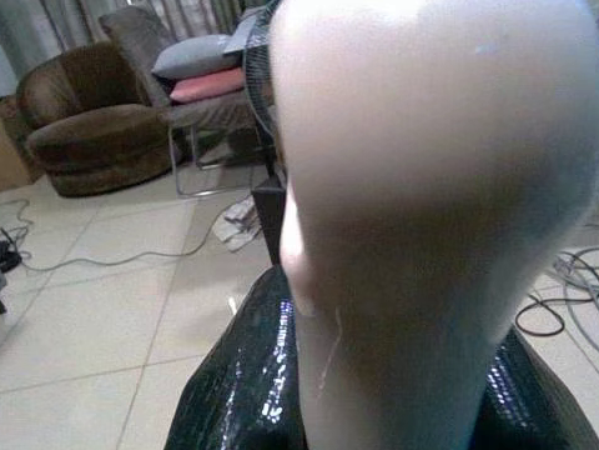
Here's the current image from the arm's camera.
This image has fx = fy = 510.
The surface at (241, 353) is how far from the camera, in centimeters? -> Maybe 6.4 cm.
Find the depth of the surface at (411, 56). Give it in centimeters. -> About 5.5 cm from the camera.
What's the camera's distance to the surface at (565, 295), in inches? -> About 49.6 in from the camera.
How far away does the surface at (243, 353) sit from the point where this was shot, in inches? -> I'd estimate 2.5 in.
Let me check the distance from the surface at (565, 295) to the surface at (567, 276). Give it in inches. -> Estimated: 3.0 in.
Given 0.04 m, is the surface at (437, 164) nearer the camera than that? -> No
